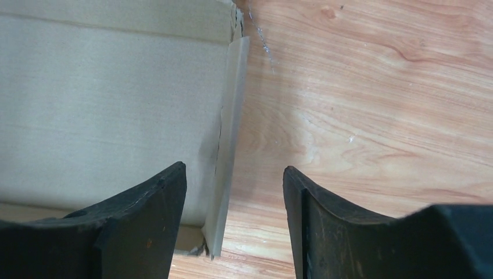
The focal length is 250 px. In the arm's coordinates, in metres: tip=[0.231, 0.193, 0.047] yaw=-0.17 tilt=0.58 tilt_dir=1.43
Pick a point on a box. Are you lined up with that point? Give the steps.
Box: pixel (124, 70)
Spot straight below the gripper: (236, 155)
Gap right in the image: about -0.075 m
Gap up in the image: about 0.057 m
Image right, in the arm's axes = (cos(yaw), sin(yaw)) = (cos(-0.17), sin(-0.17)) = (0.986, -0.169)
Image up, in the arm's axes = (-sin(yaw), cos(yaw)) = (0.169, 0.986)
Move = gap right * image right + gap up * image up = -0.075 * (0.986, -0.169) + 0.057 * (0.169, 0.986) = (-0.064, 0.069) m
Target = tip + move = (0.231, 0.193) + (-0.064, 0.069) = (0.167, 0.262) m
Distance to move = sqrt((-0.064)^2 + 0.069^2) = 0.094 m
Lined up (within 0.02 m)? 0.094 >= 0.02, so no
